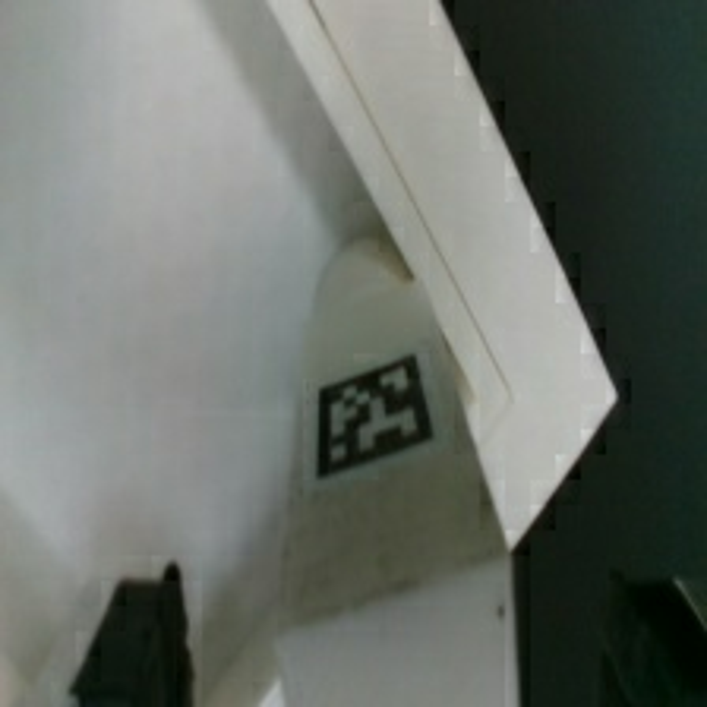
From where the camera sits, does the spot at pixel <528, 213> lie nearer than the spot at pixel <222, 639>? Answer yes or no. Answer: yes
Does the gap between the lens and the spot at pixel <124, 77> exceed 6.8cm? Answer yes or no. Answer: yes
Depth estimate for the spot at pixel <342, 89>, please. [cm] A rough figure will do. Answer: approximately 12cm
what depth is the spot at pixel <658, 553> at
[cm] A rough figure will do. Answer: approximately 18cm
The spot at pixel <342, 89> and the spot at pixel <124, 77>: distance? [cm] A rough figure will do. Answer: approximately 6cm
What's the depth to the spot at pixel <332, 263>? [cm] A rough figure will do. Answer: approximately 15cm
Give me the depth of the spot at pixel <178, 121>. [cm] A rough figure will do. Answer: approximately 14cm
